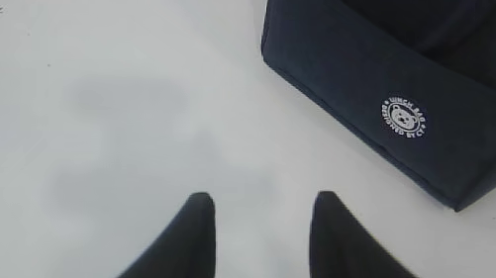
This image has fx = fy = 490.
Do you know how wide the small round white logo is?
Answer:
3.2 centimetres.
Please report the distance between the lens and the small round white logo.
Answer:
32.9 centimetres.
